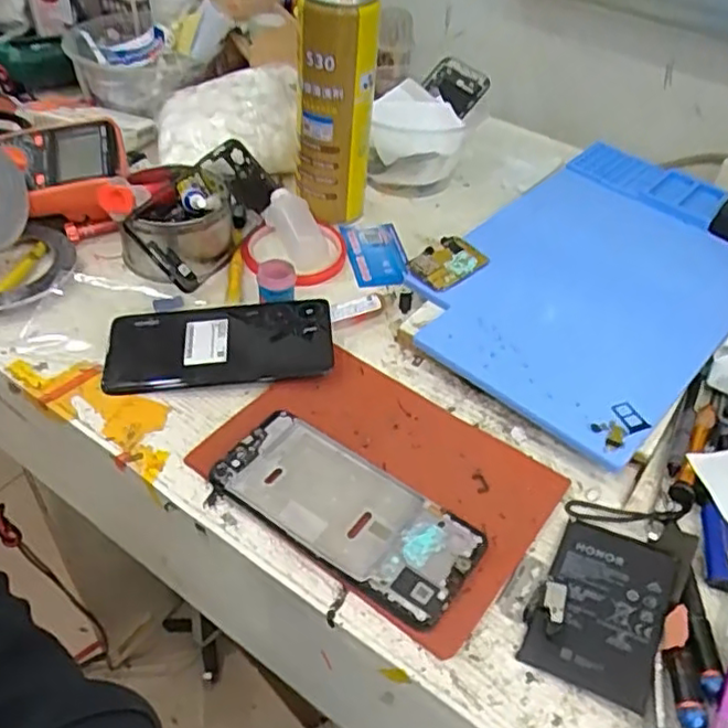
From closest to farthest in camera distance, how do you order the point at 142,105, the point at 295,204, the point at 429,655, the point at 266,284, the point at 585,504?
the point at 429,655 < the point at 585,504 < the point at 266,284 < the point at 295,204 < the point at 142,105

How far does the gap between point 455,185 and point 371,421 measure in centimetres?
33.8

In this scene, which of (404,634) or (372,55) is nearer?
(404,634)

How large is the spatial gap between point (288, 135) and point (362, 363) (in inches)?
11.46

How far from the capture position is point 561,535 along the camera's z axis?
0.442 m

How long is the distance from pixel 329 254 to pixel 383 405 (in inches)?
7.35

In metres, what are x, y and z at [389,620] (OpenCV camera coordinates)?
(0.014, 0.141, 0.393)

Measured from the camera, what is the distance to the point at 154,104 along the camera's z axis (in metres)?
0.743

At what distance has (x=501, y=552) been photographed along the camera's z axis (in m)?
0.428

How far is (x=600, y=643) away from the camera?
38.4 cm

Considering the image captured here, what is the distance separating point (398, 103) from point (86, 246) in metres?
0.343

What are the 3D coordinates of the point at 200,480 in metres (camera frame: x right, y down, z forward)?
(-0.103, 0.073, 0.447)

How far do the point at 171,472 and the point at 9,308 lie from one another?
205mm

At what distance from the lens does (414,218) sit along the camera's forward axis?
2.315 ft

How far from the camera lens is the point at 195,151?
2.251ft

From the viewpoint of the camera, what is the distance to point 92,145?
0.623 metres

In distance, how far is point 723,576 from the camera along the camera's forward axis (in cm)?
42.1

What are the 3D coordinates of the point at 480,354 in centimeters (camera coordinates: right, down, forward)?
(8.4, -0.7, 51.4)

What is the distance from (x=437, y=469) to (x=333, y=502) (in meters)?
0.074

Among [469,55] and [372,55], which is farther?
[469,55]

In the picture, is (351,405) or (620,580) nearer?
(620,580)

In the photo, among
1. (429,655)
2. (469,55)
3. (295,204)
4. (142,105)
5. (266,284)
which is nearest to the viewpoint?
(429,655)

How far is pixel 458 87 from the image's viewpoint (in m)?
0.704
